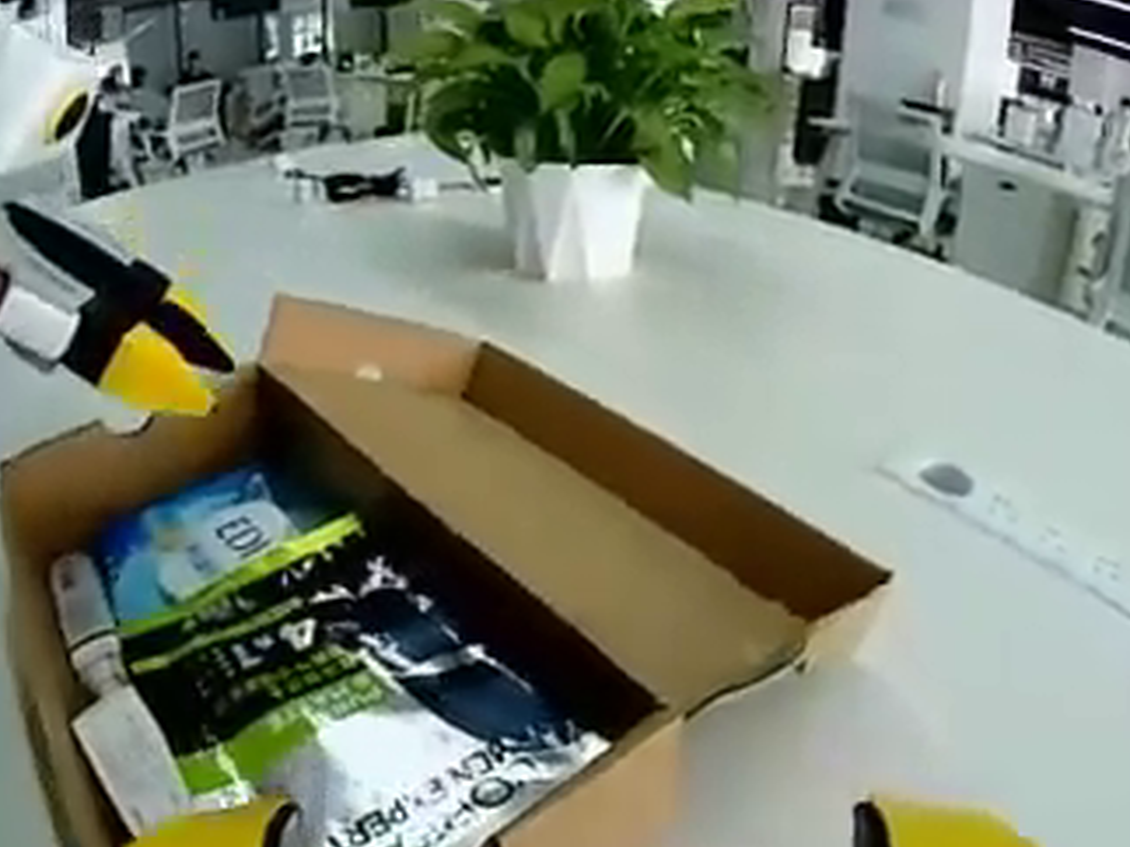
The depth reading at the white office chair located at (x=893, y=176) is 282 cm.
